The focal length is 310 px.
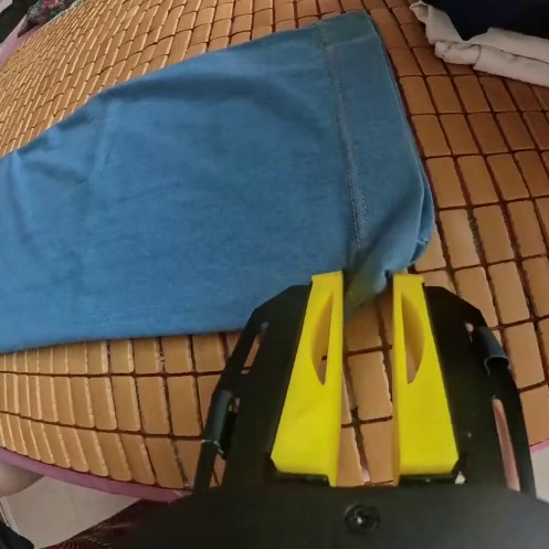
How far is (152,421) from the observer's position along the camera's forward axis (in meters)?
0.20

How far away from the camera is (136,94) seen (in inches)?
10.59

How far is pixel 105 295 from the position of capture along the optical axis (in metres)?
0.23

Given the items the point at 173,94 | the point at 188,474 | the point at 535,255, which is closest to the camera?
the point at 535,255

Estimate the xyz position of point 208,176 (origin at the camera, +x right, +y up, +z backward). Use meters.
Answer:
(-0.050, 0.069, -0.220)

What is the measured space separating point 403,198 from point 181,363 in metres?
0.18

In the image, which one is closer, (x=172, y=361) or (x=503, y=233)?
(x=503, y=233)

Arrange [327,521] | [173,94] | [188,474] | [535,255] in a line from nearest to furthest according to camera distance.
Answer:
[327,521], [535,255], [188,474], [173,94]

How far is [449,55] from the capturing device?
18.7 centimetres

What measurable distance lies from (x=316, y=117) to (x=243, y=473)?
8.53 inches

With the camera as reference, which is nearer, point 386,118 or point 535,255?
point 535,255

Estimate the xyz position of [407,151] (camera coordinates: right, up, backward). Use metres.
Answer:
(0.083, 0.081, -0.180)

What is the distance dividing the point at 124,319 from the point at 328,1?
35.9 cm

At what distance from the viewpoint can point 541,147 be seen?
16.1cm

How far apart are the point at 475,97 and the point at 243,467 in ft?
0.90

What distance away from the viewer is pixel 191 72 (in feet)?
0.82

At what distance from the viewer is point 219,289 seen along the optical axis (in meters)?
0.20

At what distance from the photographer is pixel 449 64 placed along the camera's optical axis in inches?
7.79

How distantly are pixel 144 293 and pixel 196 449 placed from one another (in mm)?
108

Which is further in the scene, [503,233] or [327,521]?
[503,233]

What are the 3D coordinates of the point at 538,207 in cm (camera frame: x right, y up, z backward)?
(17.5, 4.8, -15.5)

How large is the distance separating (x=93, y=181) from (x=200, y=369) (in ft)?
0.64

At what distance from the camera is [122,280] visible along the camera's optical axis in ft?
0.73
